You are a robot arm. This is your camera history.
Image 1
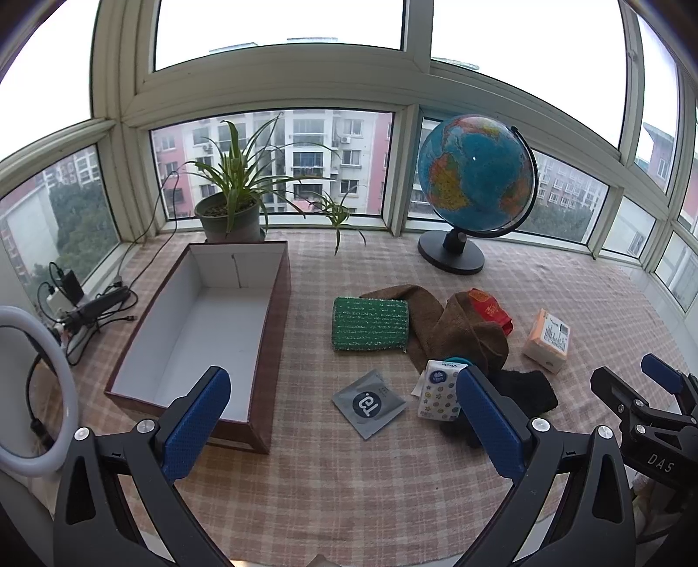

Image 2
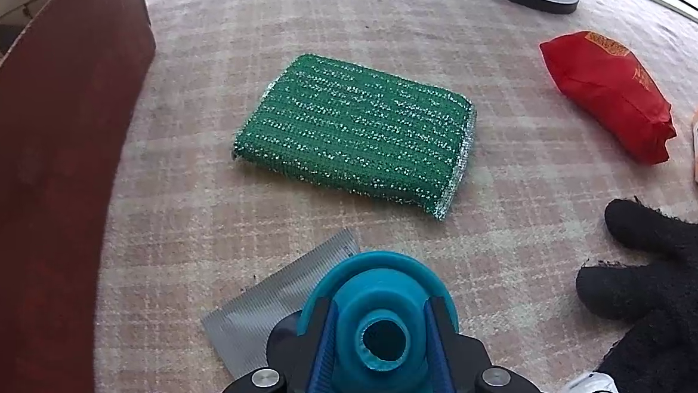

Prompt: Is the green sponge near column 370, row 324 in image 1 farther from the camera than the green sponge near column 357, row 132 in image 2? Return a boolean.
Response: True

